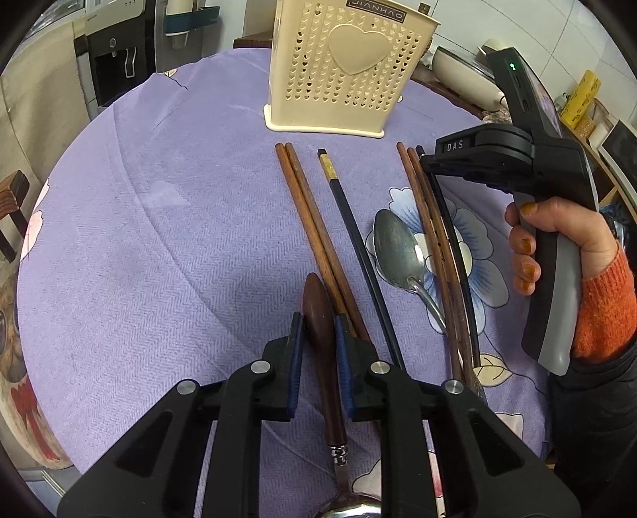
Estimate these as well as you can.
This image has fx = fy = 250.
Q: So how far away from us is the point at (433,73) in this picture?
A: ~564 millimeters
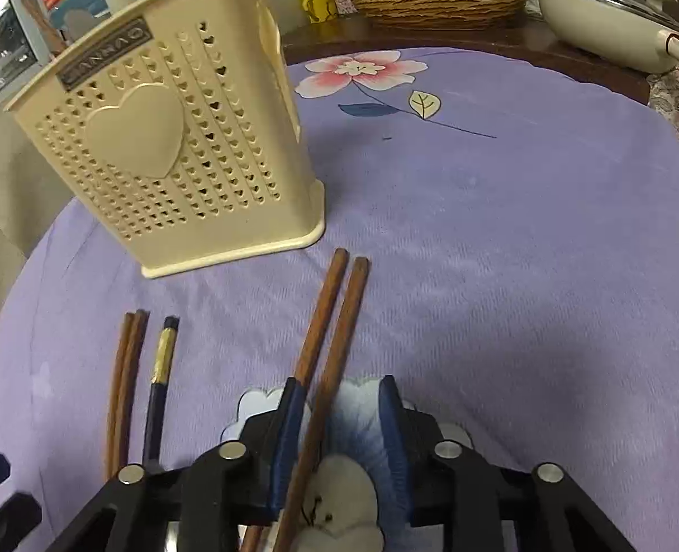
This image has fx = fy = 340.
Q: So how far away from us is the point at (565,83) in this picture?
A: ~272 millimeters
